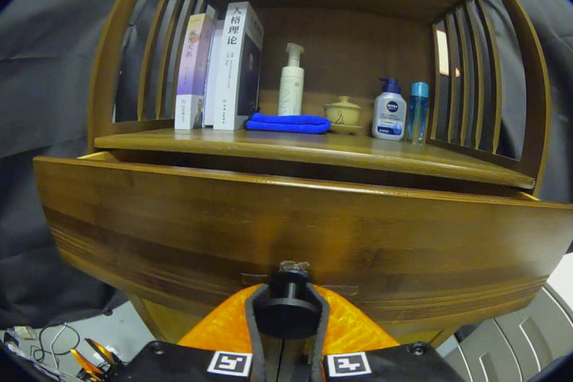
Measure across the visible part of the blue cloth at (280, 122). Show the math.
True span ≈ 13.2 cm
Opposite edges: (247, 121), (329, 125)
Apparent span = √((329 − 247)² + (125 − 121)²) = 82 px
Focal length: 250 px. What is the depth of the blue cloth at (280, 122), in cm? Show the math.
Depth = focal length × true span / apparent span = 250 × 13.2 / 82 = 40.2 cm
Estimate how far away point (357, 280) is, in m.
0.137
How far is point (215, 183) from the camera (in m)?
0.128
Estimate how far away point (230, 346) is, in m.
0.076
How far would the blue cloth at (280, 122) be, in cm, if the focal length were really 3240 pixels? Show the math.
Depth = focal length × true span / apparent span = 3240 × 13.2 / 82 = 521.6 cm
